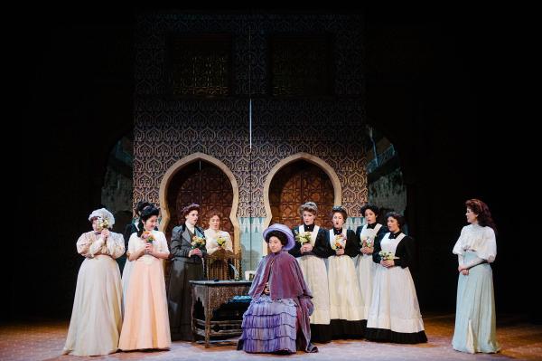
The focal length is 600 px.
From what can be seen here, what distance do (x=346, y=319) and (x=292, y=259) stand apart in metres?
1.65

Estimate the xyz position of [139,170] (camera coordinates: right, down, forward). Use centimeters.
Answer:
(-207, -16, 951)

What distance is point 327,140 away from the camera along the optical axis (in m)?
9.76

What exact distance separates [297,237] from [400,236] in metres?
1.31

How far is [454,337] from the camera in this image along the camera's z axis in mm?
7059

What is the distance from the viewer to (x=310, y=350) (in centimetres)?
687

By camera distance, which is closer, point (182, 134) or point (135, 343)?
point (135, 343)

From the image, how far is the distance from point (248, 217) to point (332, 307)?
7.07 ft

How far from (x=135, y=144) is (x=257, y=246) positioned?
2505 mm

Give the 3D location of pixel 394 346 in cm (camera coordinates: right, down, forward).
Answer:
(148, 199, 727)

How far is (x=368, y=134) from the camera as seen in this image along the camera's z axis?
16297 millimetres

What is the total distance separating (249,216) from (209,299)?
2490 millimetres

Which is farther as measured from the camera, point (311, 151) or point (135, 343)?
point (311, 151)

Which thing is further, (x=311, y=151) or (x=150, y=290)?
(x=311, y=151)

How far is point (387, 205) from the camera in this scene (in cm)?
1519

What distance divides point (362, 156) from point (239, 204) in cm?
213

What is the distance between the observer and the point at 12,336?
8336mm

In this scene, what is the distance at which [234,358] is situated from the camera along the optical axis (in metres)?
6.43

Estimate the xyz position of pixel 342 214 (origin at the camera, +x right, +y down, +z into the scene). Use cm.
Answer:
(98, 47, 824)

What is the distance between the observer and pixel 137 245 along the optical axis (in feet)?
23.1

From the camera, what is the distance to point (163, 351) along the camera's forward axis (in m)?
6.94
